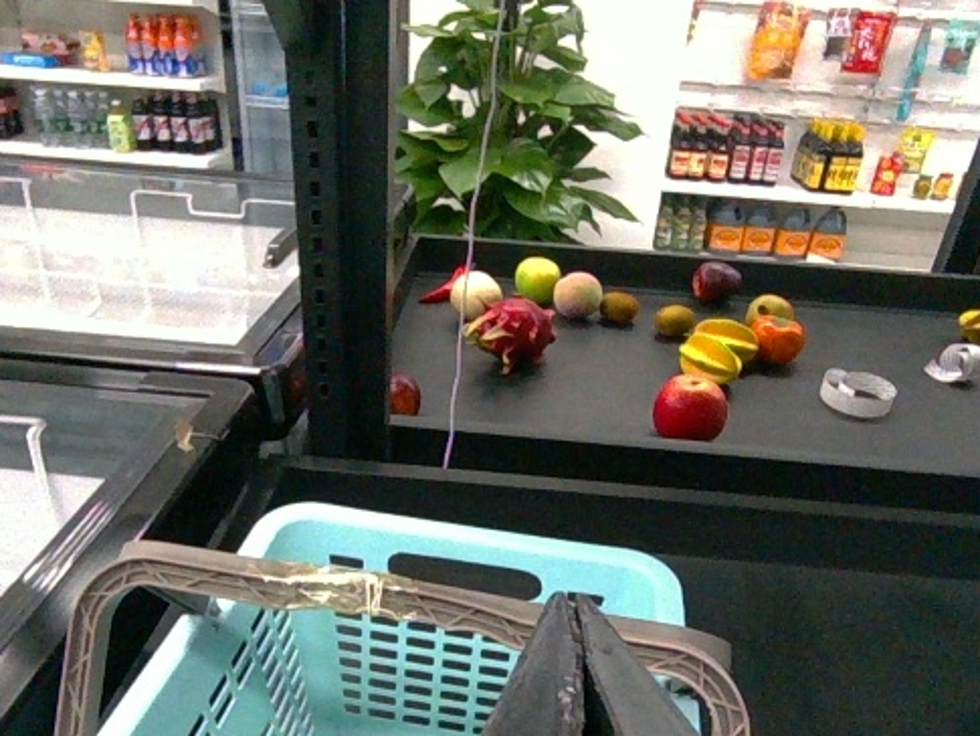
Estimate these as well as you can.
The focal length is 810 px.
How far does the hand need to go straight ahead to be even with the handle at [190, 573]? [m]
Around 0.190 m forward.

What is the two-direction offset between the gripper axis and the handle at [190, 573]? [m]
Move the gripper 0.132 m to the left and 0.139 m down.

